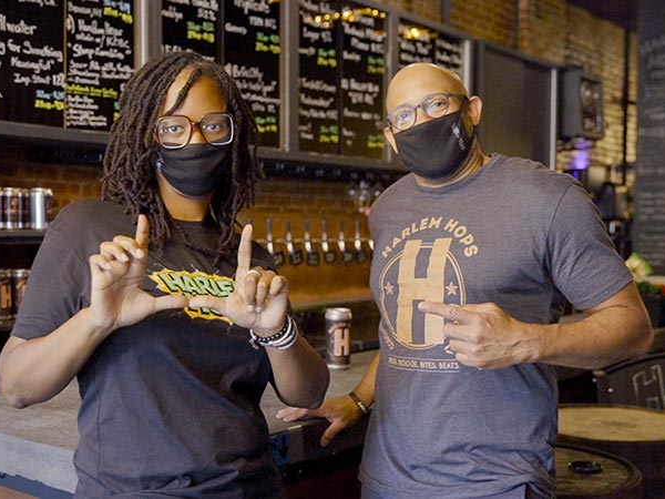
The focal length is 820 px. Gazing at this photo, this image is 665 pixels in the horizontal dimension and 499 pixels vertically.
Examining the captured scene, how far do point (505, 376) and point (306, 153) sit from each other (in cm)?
302

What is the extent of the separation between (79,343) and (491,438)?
2.52 ft

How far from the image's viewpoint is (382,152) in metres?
5.02

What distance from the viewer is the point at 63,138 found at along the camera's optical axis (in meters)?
3.25

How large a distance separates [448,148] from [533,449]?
2.03 ft

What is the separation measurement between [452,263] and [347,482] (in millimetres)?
831

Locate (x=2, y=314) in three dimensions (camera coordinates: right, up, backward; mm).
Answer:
(-1247, -245, -3101)

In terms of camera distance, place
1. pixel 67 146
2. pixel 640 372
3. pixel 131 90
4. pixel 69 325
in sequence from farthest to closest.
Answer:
pixel 67 146, pixel 640 372, pixel 131 90, pixel 69 325

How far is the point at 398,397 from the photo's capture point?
1.64 m

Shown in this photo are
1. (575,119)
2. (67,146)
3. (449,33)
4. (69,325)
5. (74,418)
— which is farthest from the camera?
(575,119)

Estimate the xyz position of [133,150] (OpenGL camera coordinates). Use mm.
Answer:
(-355, 177, -1464)

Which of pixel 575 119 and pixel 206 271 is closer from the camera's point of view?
pixel 206 271

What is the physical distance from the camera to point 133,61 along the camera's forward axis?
141 inches

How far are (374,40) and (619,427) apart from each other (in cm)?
316

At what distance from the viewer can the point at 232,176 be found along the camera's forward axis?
158 cm

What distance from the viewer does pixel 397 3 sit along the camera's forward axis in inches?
227

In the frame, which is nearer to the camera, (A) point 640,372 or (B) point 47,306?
(B) point 47,306

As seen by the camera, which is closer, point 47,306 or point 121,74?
point 47,306

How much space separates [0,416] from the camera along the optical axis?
1906 millimetres

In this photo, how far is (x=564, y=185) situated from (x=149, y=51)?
2482 mm

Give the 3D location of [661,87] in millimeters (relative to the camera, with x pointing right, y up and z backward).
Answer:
(2854, 1410, -7168)

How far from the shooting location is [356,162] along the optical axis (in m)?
4.76

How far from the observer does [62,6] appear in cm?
328
